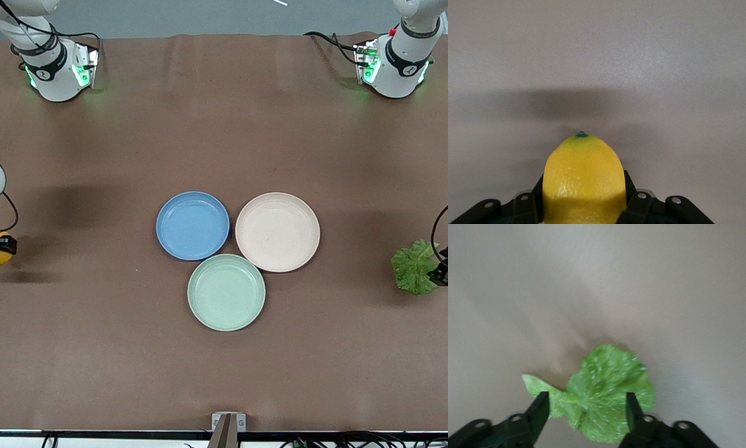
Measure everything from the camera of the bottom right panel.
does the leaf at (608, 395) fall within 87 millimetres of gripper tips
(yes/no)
yes

